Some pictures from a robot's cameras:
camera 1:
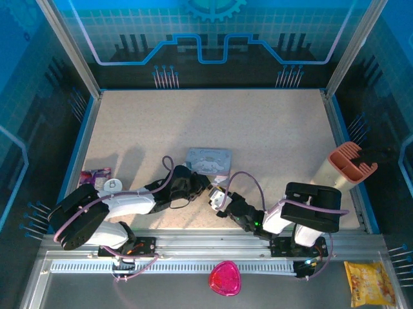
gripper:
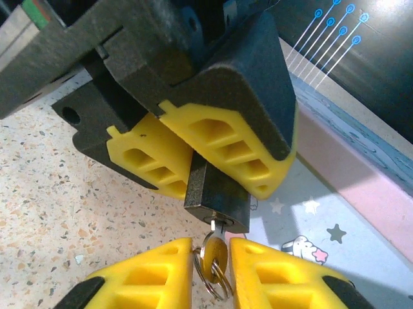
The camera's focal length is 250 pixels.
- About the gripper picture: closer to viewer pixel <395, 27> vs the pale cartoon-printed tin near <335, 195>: The pale cartoon-printed tin near <335, 195>.
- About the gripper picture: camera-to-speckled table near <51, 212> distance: 135mm.
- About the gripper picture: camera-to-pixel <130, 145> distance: 78mm.
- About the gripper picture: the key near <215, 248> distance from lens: 90mm.
